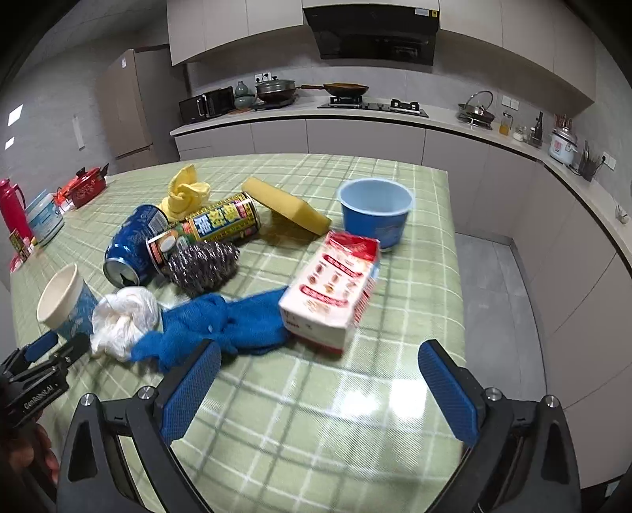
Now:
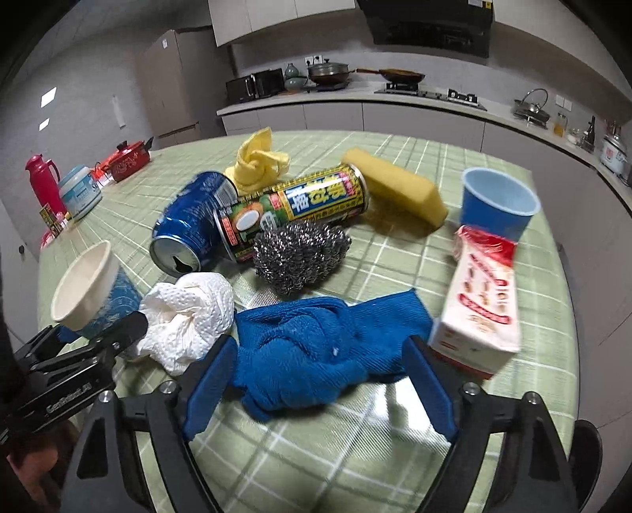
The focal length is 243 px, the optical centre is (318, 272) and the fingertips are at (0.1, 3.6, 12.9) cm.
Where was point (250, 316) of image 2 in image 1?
[169, 313]
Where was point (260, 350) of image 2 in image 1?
[167, 331]
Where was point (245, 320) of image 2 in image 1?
[166, 316]
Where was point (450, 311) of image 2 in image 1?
[288, 297]
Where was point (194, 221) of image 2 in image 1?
[133, 246]
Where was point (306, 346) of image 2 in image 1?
[189, 324]
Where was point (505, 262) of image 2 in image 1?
[367, 258]
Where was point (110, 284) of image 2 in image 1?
[76, 296]
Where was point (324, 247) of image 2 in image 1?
[215, 259]
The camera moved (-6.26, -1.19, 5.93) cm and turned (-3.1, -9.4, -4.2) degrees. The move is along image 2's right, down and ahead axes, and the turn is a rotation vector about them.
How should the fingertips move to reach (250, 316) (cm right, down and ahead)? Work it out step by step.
Same point in image 1: (169, 313)
Lens distortion: too large to triangulate
Estimated depth ≈ 16.1 cm
Right of the camera ≈ -4.7 cm
Down from the camera ≈ 3.1 cm
Offset = (right, down, depth) - fingertips = (-4.7, 3.1, 16.1) - (0.1, 3.6, 12.9) = (-4.8, -0.5, 3.2) cm
Is that point where the fingertips would close? no
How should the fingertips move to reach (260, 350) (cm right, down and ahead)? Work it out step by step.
Same point in image 1: (167, 331)
Lens distortion: too large to triangulate
Estimated depth ≈ 11.8 cm
Right of the camera ≈ -3.0 cm
Down from the camera ≈ 4.0 cm
Offset = (right, down, depth) - fingertips = (-3.0, 4.0, 11.8) - (0.1, 3.6, 12.9) = (-3.1, 0.4, -1.1) cm
Is that point where the fingertips would close? maybe
